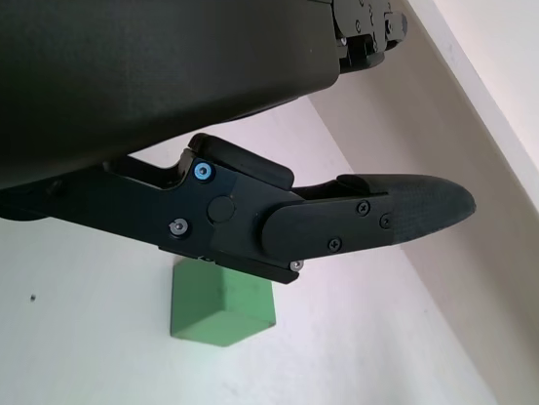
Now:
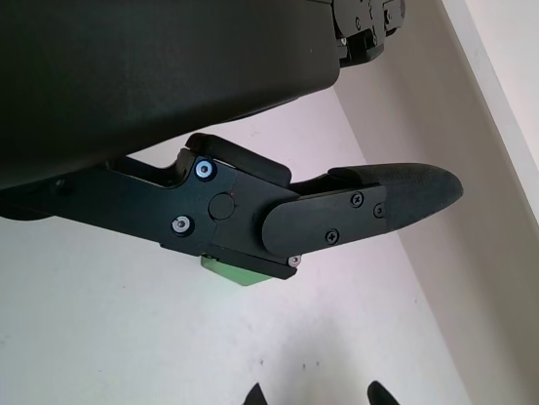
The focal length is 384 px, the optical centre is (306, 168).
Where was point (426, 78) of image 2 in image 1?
[404, 82]
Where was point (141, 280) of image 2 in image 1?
[99, 370]
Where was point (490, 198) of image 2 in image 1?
[488, 197]
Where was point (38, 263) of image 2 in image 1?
out of view
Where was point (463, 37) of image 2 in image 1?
[436, 36]
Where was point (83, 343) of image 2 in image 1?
out of view
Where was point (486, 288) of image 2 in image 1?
[497, 289]
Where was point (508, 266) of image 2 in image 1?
[516, 264]
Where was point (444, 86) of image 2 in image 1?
[424, 88]
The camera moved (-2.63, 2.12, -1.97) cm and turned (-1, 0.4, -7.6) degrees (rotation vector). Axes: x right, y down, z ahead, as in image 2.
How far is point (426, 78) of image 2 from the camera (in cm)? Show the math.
Same point in image 1: (404, 82)
Lens distortion: small
Without the rotation = (404, 82) rotated by (1, -0.4, 7.6) degrees = (412, 89)
Disparity in x = 412 − 426 = -14 px
Pixels from centre = 412 − 306 = 106 px
Depth = (focal length × move right − pixels from centre × move ahead) ÷ disparity = (384 × (-2.63) − 106 × (-1.97)) ÷ (-14) = (-1009.92 − (-208.82)) ÷ (-14) = -801.1 ÷ (-14) = 57.2 cm
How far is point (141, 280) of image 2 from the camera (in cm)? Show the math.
Same point in image 1: (99, 370)
Lens distortion: small
Without the rotation = (99, 370) rotated by (1, -0.4, 7.6) degrees = (73, 333)
Disparity in x = 73 − 141 = -68 px
Pixels from centre = 73 − 306 = -233 px
Depth = (focal length × move right − pixels from centre × move ahead) ÷ disparity = (384 × (-2.63) − (-233) × (-1.97)) ÷ (-68) = (-1009.92 − 459.01) ÷ (-68) = -1468.93 ÷ (-68) = 21.6 cm
